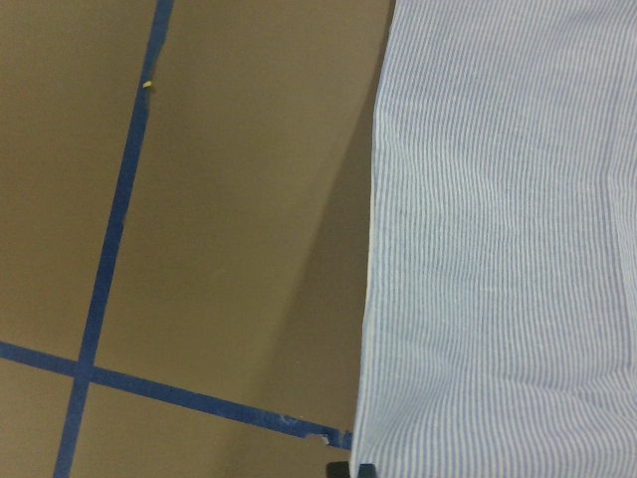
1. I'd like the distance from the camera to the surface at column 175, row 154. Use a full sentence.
Relative to the camera, the surface at column 175, row 154 sits at a depth of 10.6 inches.
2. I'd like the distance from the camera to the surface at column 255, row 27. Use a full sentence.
Relative to the camera, the surface at column 255, row 27 sits at a depth of 10.4 inches.
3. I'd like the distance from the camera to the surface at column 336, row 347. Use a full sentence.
Relative to the camera, the surface at column 336, row 347 sits at a depth of 10.3 inches.
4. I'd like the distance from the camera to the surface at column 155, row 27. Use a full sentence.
Relative to the camera, the surface at column 155, row 27 sits at a depth of 10.6 inches.
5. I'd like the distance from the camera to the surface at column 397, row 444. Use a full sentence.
Relative to the camera, the surface at column 397, row 444 sits at a depth of 8.0 inches.
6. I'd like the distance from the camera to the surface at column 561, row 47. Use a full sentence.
Relative to the camera, the surface at column 561, row 47 sits at a depth of 9.9 inches.
